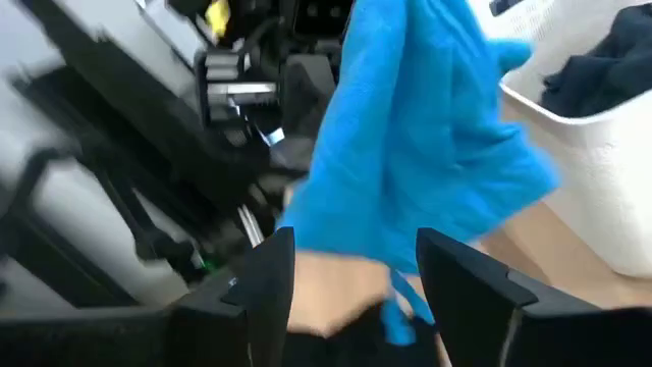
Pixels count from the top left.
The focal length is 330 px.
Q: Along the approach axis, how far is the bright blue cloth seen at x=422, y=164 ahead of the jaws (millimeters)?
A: 48
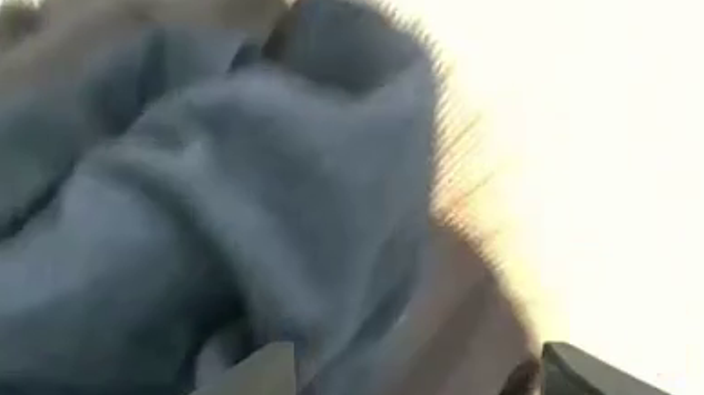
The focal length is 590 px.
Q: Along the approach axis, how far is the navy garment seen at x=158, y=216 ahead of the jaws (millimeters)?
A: 45
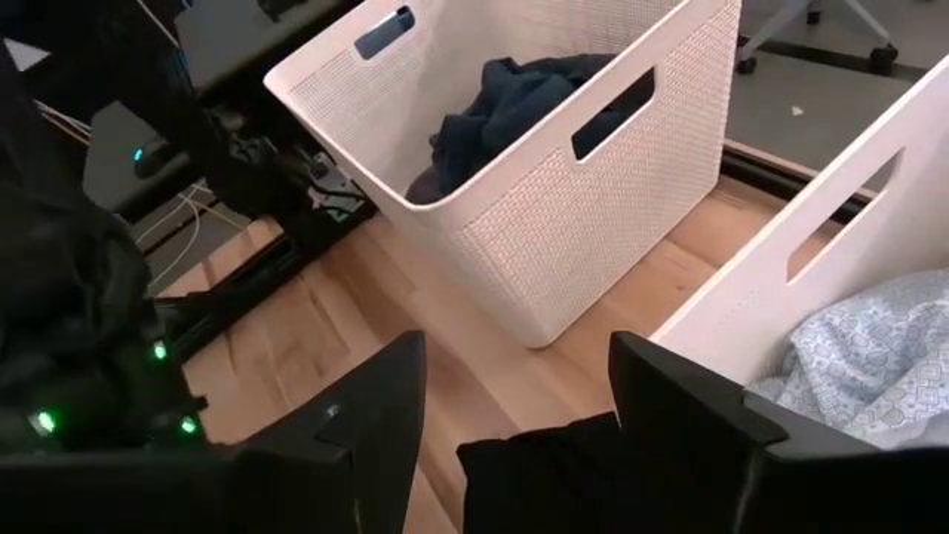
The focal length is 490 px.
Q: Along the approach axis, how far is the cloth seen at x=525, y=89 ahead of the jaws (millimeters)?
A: 355
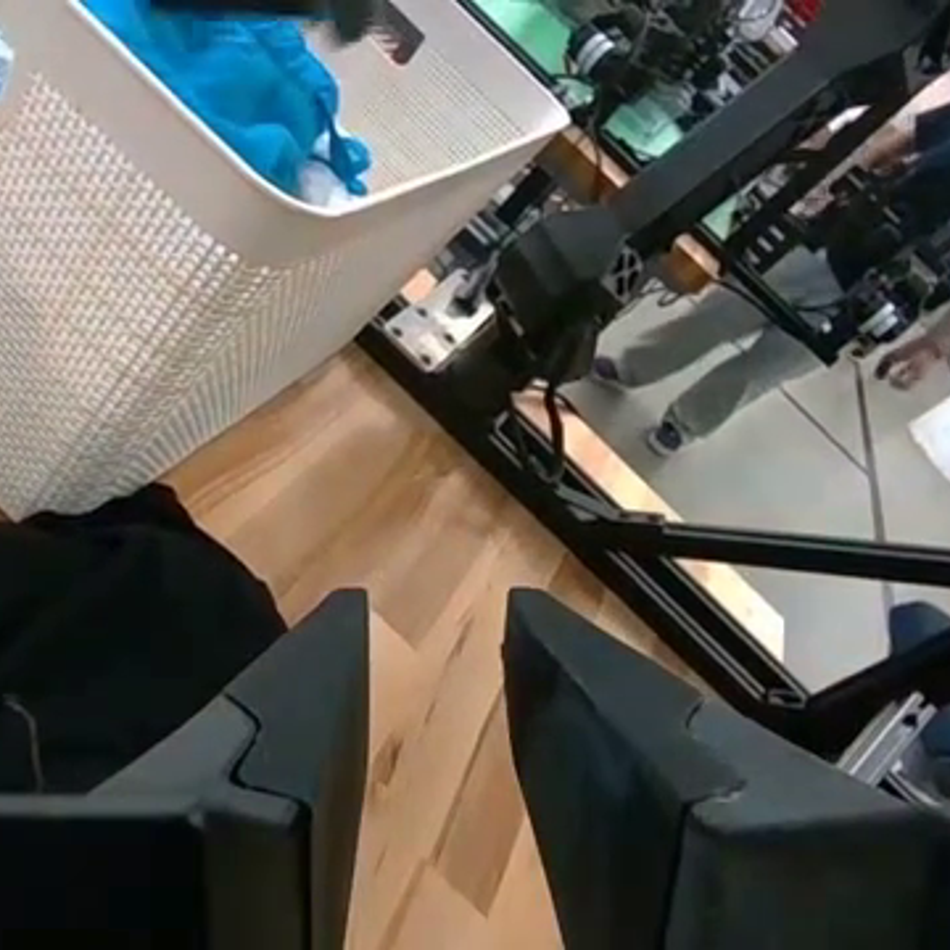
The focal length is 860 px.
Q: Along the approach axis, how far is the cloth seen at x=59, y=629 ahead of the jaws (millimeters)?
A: 198
